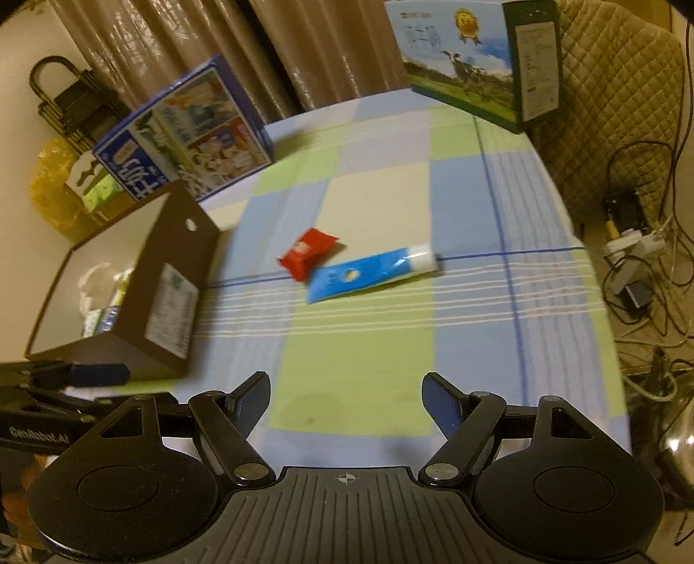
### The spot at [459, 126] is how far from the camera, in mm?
about 431 millimeters

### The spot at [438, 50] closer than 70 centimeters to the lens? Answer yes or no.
yes

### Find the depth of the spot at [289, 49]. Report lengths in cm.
about 115.9 centimeters

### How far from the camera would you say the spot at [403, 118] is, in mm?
about 495 millimeters

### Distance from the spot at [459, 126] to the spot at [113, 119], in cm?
about 210.9 centimeters

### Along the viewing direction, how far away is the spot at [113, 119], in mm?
about 1414 millimeters

